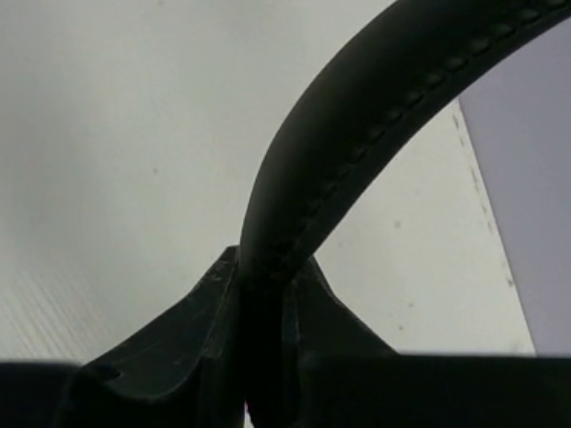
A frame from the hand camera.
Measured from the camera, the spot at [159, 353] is 8.4 cm away.
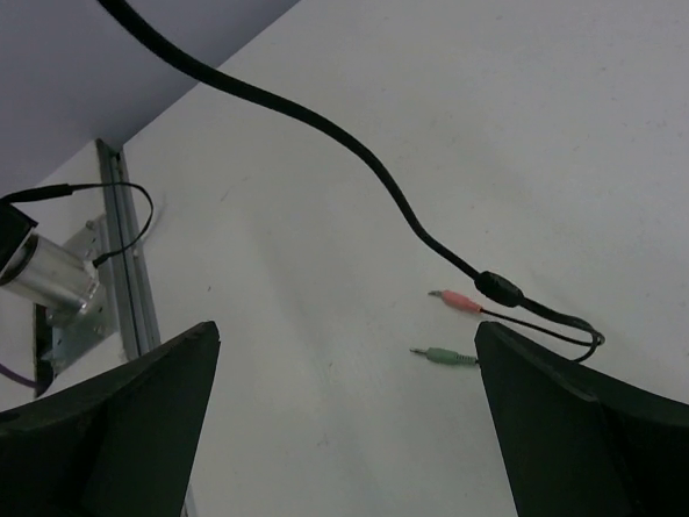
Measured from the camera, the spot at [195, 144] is 58.7 cm away.
